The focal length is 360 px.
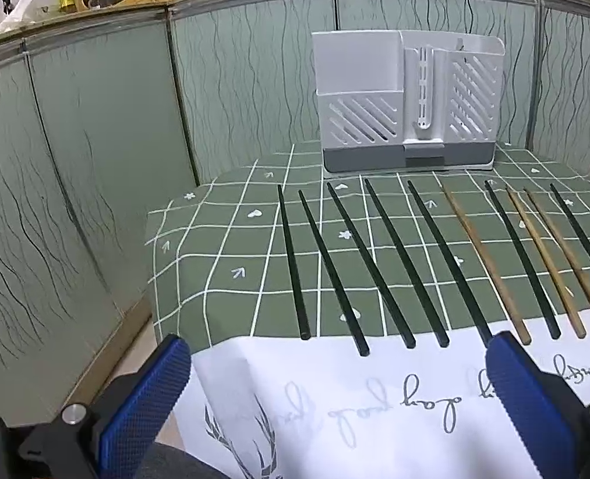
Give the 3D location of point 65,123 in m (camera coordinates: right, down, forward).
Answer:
(-0.461, -0.226, 0.577)

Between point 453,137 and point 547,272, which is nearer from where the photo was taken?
point 547,272

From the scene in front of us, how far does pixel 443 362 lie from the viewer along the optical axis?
0.214m

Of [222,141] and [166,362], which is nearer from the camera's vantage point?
[166,362]

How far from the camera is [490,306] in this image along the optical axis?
245 mm

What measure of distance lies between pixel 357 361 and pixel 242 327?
8.9 centimetres

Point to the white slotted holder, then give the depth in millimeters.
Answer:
(407, 105), 399 millimeters

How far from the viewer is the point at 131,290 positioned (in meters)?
0.824

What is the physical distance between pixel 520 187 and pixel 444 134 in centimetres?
12.2

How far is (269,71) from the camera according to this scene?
79.8cm

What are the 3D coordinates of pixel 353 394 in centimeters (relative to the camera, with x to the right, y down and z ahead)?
(3.4, 9.6, 20.4)

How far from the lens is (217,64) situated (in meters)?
0.824

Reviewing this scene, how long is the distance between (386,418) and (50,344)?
680 millimetres

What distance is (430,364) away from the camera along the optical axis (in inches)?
8.46

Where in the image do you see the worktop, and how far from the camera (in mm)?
(198,262), 332 mm

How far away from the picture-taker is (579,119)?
23.11 inches

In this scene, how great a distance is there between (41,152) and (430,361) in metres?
0.695

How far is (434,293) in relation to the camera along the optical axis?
0.268 m

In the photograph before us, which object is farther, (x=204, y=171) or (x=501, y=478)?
(x=204, y=171)
